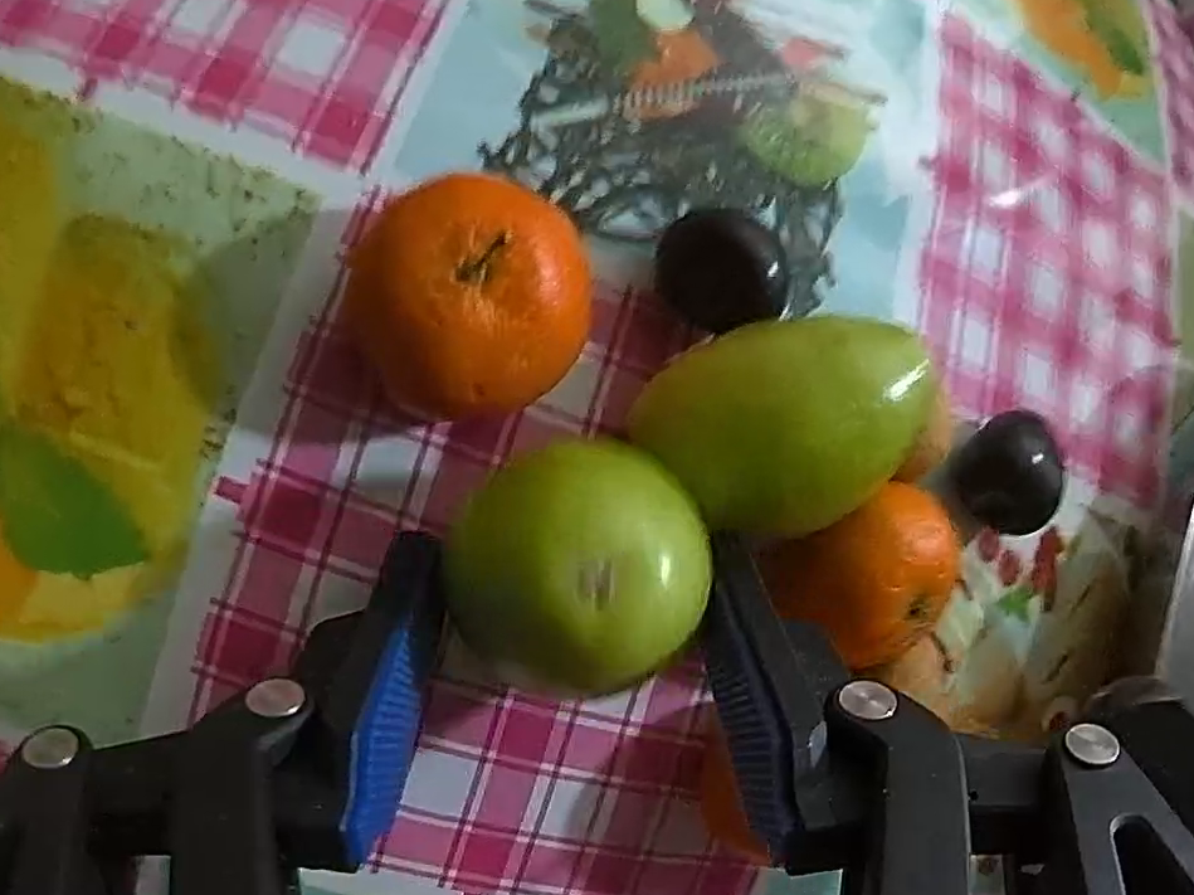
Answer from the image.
Prompt: Check whether the width of the green apple at (578, 567) is under 0.02 m. Write 1 for yes and 0 for no.
Response: 0

Prompt: Can I get the width of the orange at (466, 300)? Use a full sentence.
Response: The width across the orange at (466, 300) works out to 0.038 m.

Prompt: distance from camera to the green apple at (578, 567)? Use a full sentence.
Response: The depth of the green apple at (578, 567) is 0.097 m.

Prompt: What is the Euclidean distance between the green apple at (578, 567) and the green pear-shaped fruit at (780, 426)? Use a full sentence.
Response: The estimated distance from the green pear-shaped fruit at (780, 426) to the green apple at (578, 567) is 0.041 m.

Prompt: how far away is the green pear-shaped fruit at (780, 426) from the camera in this shot
Use a full sentence.
Response: The green pear-shaped fruit at (780, 426) lies at roughly 0.117 m from the camera.

